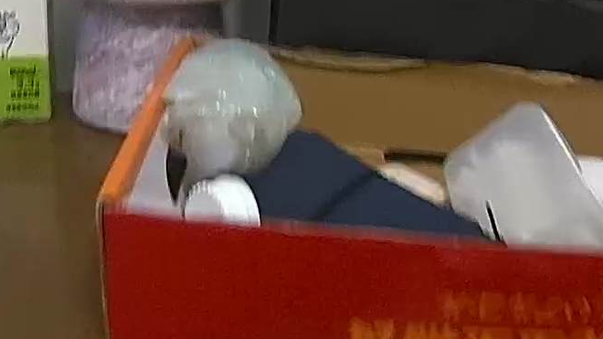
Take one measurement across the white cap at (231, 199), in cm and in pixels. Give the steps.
True size ≈ 3.3 cm
Edges: (187, 194), (256, 202)
Apparent size = √((256 - 187)² + (202 - 194)²) = 69 px
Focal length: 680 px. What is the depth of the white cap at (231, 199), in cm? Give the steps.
Distance from the camera = focal length × true size / apparent size = 680 × 3.3 / 69 = 32.5 cm
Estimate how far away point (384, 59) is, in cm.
42.4
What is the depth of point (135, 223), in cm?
22.3
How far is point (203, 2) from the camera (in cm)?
41.9
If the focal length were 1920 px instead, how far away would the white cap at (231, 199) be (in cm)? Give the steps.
Distance from the camera = focal length × true size / apparent size = 1920 × 3.3 / 69 = 91.8 cm
